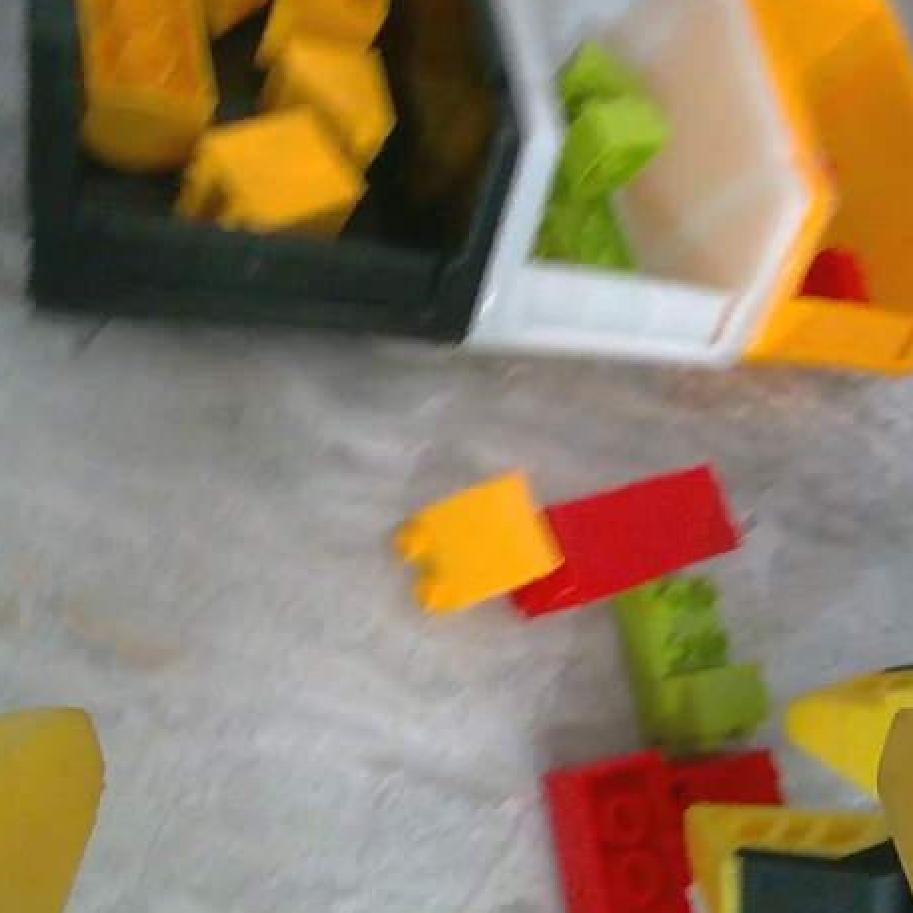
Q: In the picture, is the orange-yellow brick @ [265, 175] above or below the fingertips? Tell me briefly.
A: The orange-yellow brick @ [265, 175] appears above the fingertips in the picture.
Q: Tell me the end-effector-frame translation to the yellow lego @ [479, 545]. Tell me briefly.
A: Shift 0.2 cm left, 4.7 cm down and 12.1 cm forward.
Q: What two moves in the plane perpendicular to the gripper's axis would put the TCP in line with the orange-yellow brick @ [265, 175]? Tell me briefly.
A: You'd move 6.4 cm left and 4.8 cm up.
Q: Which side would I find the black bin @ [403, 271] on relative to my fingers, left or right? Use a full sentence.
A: To bring the tool in line with the black bin @ [403, 271], nudge it left.
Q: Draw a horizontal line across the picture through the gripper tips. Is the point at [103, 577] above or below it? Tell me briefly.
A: In the picture, the point at [103, 577] is above the gripper tips.
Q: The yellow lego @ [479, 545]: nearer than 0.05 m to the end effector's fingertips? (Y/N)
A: N
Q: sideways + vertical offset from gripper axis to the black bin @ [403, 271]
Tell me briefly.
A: Move the gripper 2.5 cm left and 2.3 cm up.
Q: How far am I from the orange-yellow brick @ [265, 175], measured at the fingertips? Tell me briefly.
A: The orange-yellow brick @ [265, 175] lies roughly 18.5 cm from the fingertips.
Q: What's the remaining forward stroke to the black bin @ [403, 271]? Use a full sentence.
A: Along where the gripper points, the separation between its tips and the black bin @ [403, 271] is 15.8 cm.
